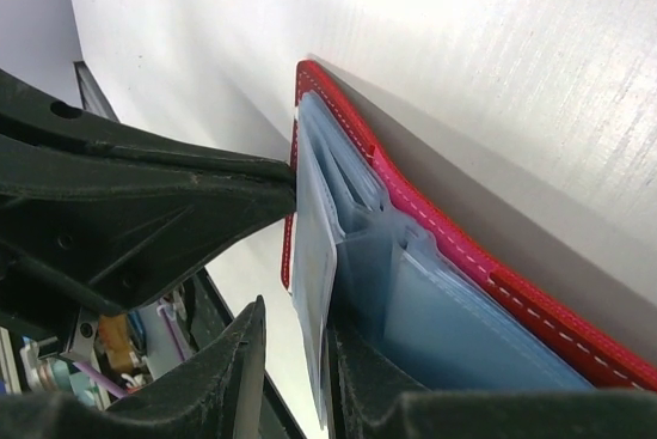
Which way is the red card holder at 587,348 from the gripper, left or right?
right
